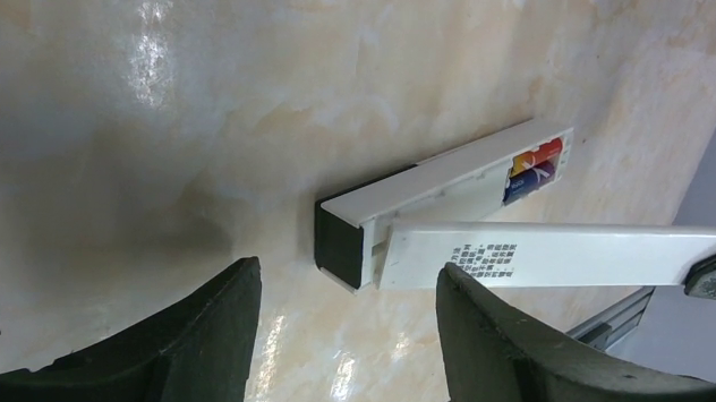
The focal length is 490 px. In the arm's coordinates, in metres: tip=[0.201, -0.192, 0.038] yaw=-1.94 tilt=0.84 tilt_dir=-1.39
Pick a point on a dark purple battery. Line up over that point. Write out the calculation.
Dark purple battery: pixel (535, 177)
Going straight down, the gripper lands at: (286, 239)
Gap right in the image ≈ 0.128 m
Gap up in the image ≈ -0.007 m, after correcting for the viewing angle (in raw pixels, the point is above the landing spot)
Image right, in the arm's axes = (cos(yaw), sin(yaw)) = (cos(-1.94), sin(-1.94)) = (-0.361, -0.933)
Image up, in the arm's axes = (-sin(yaw), cos(yaw)) = (0.933, -0.361)
Move = gap right × image right + gap up × image up = 0.128 × (-0.361, -0.933) + (-0.007) × (0.933, -0.361) = (-0.053, -0.117) m
New position = tip + move = (0.201, -0.192) + (-0.053, -0.117) = (0.148, -0.309) m
Length of the move = √((-0.053)² + (-0.117)²) = 0.128 m
Lined up before the move (within 0.02 m)? 0.128 ≥ 0.02, so no
